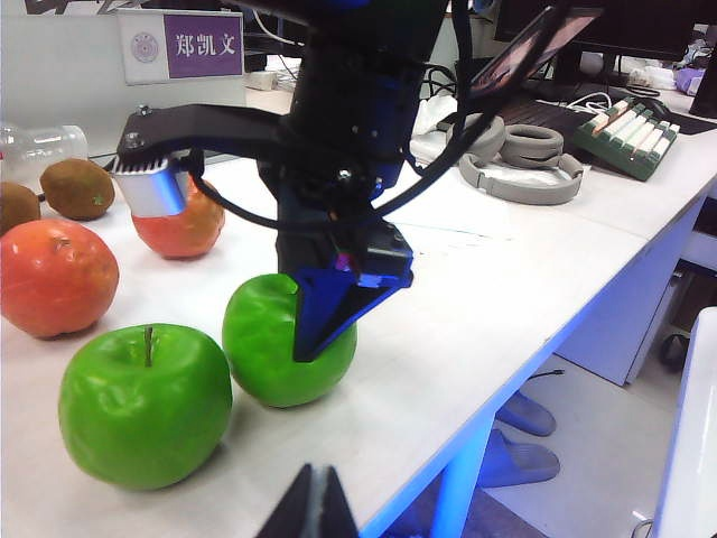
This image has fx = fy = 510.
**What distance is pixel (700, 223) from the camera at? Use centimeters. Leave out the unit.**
120.5

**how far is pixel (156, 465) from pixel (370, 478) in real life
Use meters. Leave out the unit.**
0.108

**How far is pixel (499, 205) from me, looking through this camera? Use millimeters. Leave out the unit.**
625

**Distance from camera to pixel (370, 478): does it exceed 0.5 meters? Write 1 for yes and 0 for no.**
0

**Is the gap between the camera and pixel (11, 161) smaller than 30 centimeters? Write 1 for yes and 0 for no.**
0

